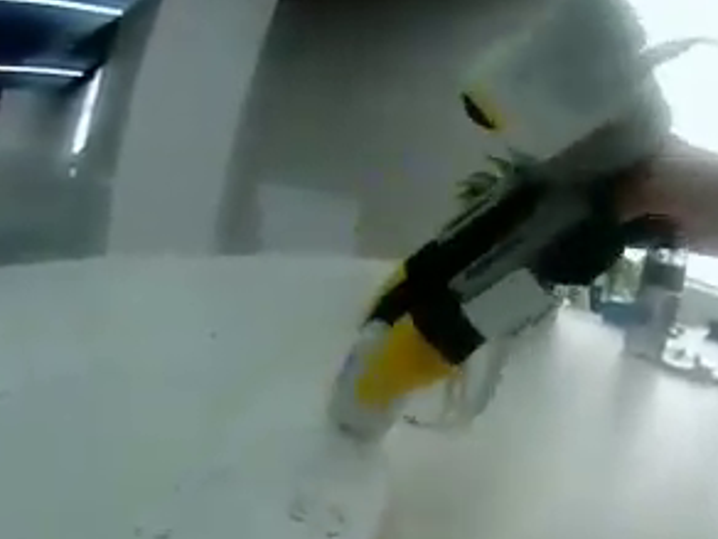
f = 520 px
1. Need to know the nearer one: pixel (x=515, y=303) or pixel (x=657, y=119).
pixel (x=657, y=119)
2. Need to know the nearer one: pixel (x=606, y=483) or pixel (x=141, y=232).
pixel (x=606, y=483)
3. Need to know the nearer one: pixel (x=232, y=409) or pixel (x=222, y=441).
pixel (x=222, y=441)
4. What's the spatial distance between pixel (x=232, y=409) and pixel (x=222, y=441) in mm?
41
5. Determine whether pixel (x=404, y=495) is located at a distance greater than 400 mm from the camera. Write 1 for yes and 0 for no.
0
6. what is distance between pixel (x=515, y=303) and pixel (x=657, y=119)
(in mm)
108
